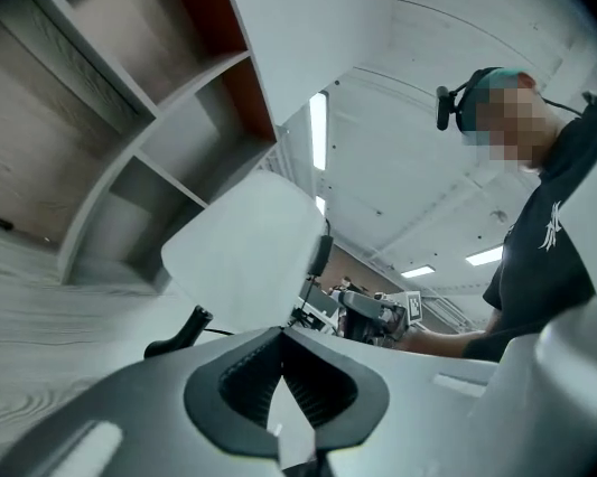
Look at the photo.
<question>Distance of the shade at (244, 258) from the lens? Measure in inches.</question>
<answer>6.5 in</answer>
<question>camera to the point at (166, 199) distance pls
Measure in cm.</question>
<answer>37.6 cm</answer>
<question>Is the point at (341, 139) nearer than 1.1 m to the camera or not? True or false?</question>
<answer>false</answer>
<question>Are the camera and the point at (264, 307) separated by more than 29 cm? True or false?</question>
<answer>false</answer>
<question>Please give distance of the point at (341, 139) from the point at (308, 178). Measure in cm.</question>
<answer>147.5 cm</answer>
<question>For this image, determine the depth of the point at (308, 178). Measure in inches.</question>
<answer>143.5 in</answer>
